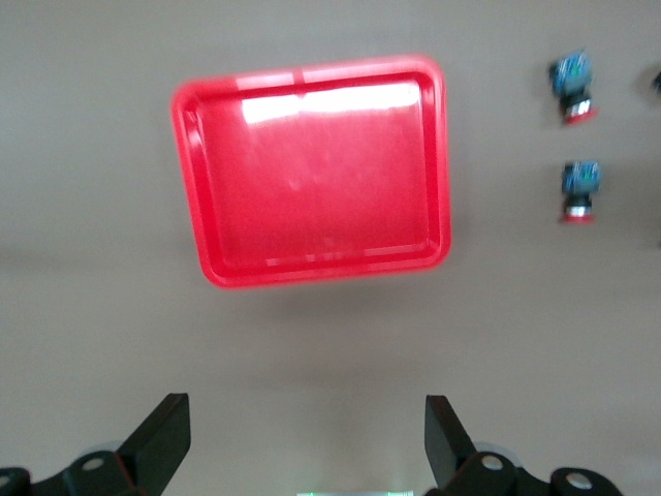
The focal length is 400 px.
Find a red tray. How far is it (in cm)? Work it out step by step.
Position in the image: (315, 171)
Edge pixels: (185, 188), (448, 159)
Apparent size = √((448 − 185)² + (188 − 159)²) = 265 px
True size ≈ 33.2 cm
Depth = focal length × true size ÷ apparent size = 400 × 33.2 ÷ 265 = 50.1 cm
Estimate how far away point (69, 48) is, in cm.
48.8
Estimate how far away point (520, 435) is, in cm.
62.9
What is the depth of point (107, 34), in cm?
48.4
